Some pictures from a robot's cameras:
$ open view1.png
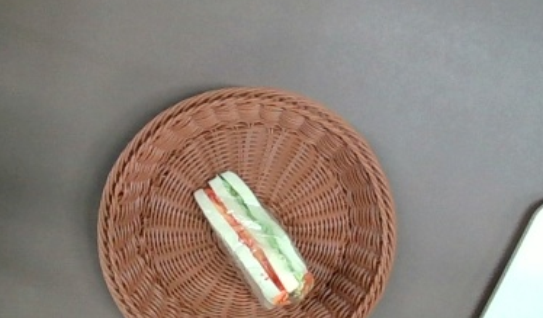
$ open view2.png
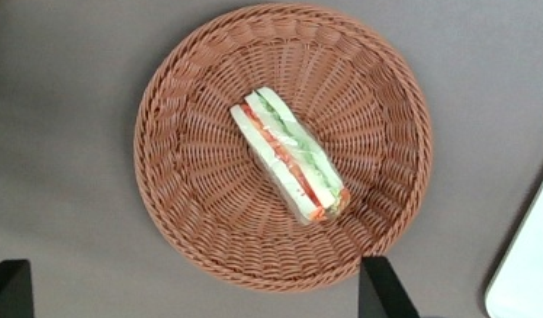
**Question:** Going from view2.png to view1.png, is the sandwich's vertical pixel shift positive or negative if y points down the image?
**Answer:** positive

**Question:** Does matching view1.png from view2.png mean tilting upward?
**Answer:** yes

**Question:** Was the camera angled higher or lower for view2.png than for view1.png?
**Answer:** lower

